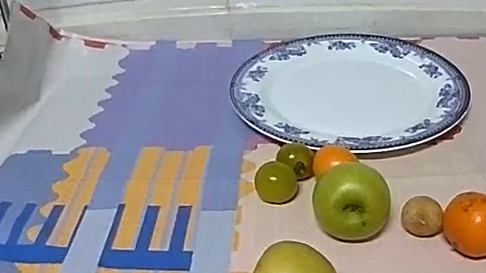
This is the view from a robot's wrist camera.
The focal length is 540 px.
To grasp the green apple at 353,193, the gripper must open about 48 mm.
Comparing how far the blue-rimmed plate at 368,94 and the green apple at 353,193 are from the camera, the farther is the blue-rimmed plate.
